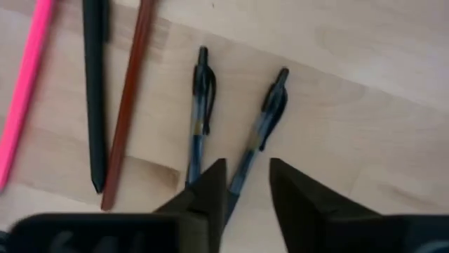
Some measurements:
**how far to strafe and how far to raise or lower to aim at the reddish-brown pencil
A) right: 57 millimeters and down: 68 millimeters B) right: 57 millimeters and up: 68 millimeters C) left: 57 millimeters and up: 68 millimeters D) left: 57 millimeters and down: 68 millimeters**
C)

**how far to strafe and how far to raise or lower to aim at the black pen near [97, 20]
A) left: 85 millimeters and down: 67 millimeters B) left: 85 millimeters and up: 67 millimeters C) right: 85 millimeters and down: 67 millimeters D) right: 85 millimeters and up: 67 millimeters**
B)

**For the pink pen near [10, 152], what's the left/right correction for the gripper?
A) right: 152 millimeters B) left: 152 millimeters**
B)

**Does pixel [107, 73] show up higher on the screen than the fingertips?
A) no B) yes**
B)

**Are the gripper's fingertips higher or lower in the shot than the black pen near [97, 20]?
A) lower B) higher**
A)

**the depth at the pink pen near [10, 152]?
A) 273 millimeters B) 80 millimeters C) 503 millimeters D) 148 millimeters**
D)

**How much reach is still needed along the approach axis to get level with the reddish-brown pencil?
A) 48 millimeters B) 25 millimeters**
A)

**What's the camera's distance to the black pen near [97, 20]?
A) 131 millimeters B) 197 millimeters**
A)

